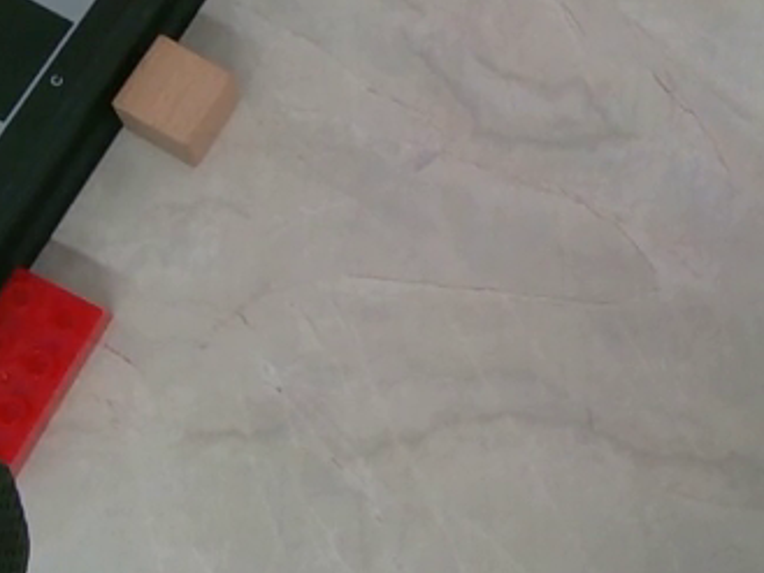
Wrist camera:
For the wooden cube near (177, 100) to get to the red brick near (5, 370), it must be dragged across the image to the left.
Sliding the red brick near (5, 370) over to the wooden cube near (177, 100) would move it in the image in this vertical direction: up.
